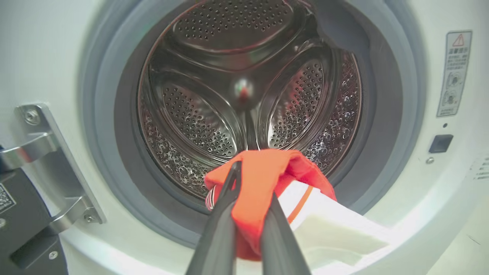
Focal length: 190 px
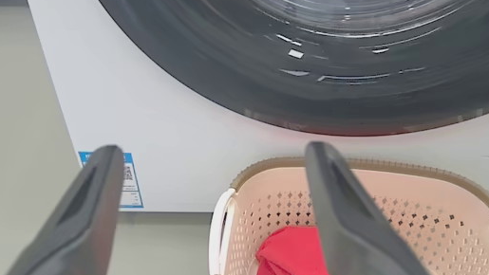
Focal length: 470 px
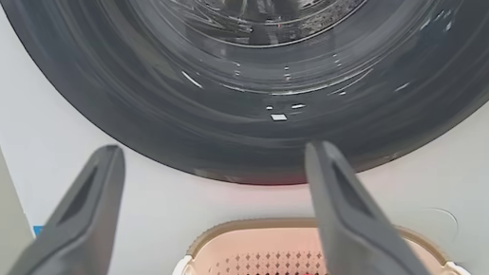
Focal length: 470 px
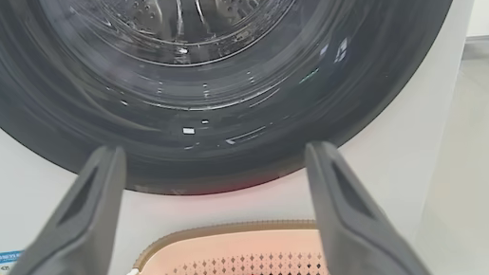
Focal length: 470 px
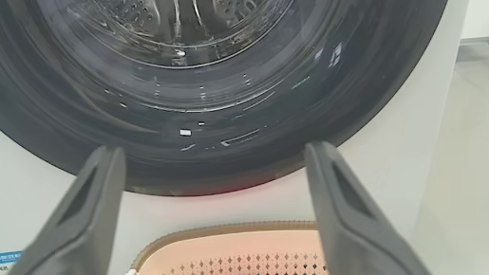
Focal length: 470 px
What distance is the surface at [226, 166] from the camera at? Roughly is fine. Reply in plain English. The surface at [226, 166] appears at a camera distance of 48 centimetres.
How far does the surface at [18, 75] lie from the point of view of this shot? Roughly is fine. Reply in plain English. Looking through the camera, the surface at [18, 75] is about 40 centimetres away.
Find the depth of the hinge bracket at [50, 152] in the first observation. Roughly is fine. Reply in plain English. The hinge bracket at [50, 152] in the first observation sits 15 centimetres from the camera.
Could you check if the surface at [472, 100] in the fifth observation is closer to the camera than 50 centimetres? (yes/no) No.
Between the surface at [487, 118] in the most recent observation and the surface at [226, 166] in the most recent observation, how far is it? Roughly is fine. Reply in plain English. Measured in 3D, the distance from the surface at [226, 166] in the most recent observation to the surface at [487, 118] in the most recent observation is 76 centimetres.
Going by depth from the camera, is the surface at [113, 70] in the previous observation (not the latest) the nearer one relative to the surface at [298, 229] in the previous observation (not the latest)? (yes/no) Yes.
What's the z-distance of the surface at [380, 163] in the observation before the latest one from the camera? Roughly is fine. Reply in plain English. From where the picture was taken, the surface at [380, 163] in the observation before the latest one is about 57 centimetres away.
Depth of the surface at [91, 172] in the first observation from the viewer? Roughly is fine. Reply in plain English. Along the camera's viewing axis, the surface at [91, 172] in the first observation is 18 centimetres out.
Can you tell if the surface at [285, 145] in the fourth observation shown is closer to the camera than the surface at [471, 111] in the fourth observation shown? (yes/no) Yes.
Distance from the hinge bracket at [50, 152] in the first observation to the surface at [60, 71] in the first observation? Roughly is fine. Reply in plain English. The estimated distance from the hinge bracket at [50, 152] in the first observation to the surface at [60, 71] in the first observation is 7 centimetres.
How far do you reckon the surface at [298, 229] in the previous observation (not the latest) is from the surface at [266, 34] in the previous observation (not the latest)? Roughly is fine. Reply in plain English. The distance separating the surface at [298, 229] in the previous observation (not the latest) and the surface at [266, 34] in the previous observation (not the latest) is roughly 23 centimetres.
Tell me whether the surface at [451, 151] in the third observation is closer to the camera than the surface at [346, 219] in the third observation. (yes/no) No.
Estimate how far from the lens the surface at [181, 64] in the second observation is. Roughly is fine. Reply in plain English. The surface at [181, 64] in the second observation is at a depth of 41 centimetres.
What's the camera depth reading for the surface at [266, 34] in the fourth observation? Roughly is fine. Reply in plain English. The z-distance from the camera to the surface at [266, 34] in the fourth observation is 47 centimetres.
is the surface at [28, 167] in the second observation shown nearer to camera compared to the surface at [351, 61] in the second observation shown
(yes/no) No.
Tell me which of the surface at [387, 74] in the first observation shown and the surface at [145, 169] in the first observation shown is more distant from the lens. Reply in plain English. Comparing how far the surface at [387, 74] in the first observation shown and the surface at [145, 169] in the first observation shown are from the camera, the farther is the surface at [145, 169] in the first observation shown.
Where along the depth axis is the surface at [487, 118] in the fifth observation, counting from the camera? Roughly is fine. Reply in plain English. The camera is separated from the surface at [487, 118] in the fifth observation by 102 centimetres.
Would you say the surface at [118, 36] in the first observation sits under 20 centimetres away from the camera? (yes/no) Yes.
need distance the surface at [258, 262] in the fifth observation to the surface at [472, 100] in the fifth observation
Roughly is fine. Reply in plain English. The distance from the surface at [258, 262] in the fifth observation to the surface at [472, 100] in the fifth observation is 75 centimetres.
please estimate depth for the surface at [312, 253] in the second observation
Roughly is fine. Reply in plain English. The surface at [312, 253] in the second observation is at a depth of 49 centimetres.
